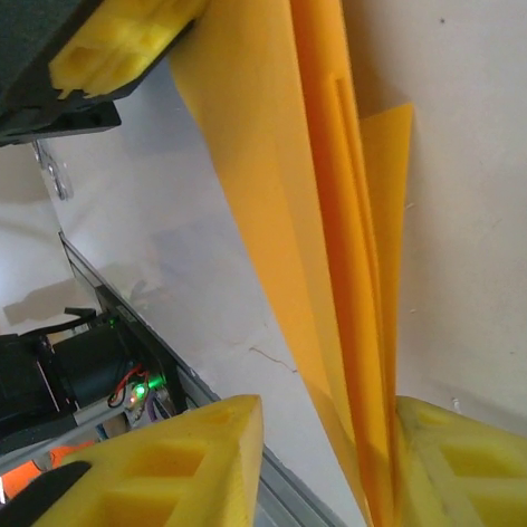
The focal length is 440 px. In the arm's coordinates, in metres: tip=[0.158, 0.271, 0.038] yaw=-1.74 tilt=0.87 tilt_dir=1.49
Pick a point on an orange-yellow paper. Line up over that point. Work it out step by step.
Orange-yellow paper: pixel (261, 68)
Spot straight below the gripper: (413, 355)
Gap right in the image ≈ -0.054 m
Gap up in the image ≈ 0.062 m
Image right, in the arm's axes = (cos(yaw), sin(yaw)) = (cos(-1.74), sin(-1.74)) = (-0.168, -0.986)
Image up, in the arm's axes = (-sin(yaw), cos(yaw)) = (0.986, -0.168)
Move = gap right × image right + gap up × image up = -0.054 × (-0.168, -0.986) + 0.062 × (0.986, -0.168) = (0.070, 0.043) m
New position = tip + move = (0.158, 0.271) + (0.070, 0.043) = (0.228, 0.314) m
Length of the move = √(0.070² + 0.043²) = 0.082 m
Already lined up (within 0.02 m)? 0.082 ≥ 0.02, so no
